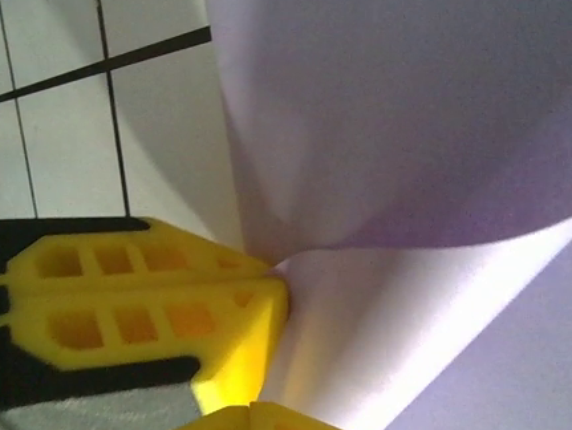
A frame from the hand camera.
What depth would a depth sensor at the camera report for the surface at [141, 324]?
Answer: 10.7 cm
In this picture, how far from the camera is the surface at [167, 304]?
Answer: 11.1 cm
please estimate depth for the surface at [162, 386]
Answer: 9.3 cm
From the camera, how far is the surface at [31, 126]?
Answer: 23.9 cm
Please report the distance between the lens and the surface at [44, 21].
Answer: 20.7 cm
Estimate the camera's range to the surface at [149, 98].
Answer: 16.3 cm
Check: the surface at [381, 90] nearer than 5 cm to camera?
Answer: nope
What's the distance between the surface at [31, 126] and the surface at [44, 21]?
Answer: 5.4 cm
